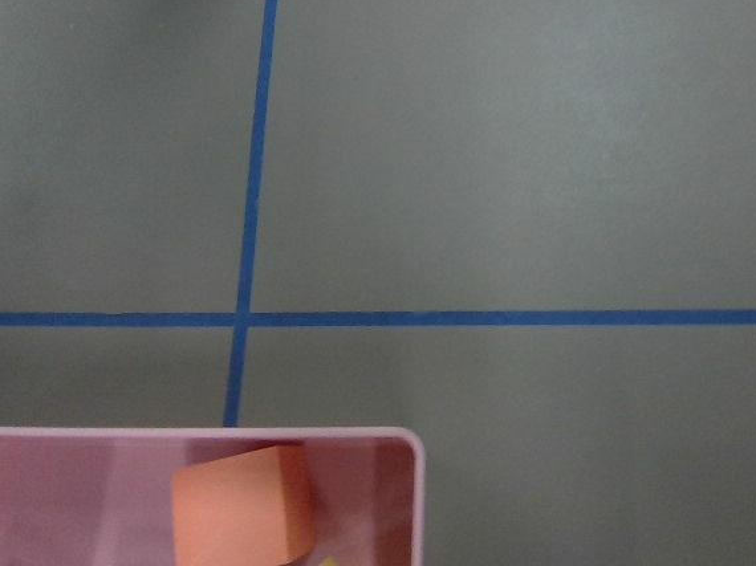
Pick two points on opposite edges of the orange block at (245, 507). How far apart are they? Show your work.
Actual size: about 7.5 cm
Opposite edges: (174, 514), (310, 502)
Size in the image = sqrt((310 - 174)^2 + (514 - 502)^2) = 137 px
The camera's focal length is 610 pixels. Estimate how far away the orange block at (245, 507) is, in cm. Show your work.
Depth = focal length * actual size / size in the image = 610 * 7.5 / 137 = 33.4 cm
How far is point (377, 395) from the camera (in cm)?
39.7
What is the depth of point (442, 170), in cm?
43.9
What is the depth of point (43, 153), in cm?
47.1
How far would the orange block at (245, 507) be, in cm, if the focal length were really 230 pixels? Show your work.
Depth = focal length * actual size / size in the image = 230 * 7.5 / 137 = 12.6 cm
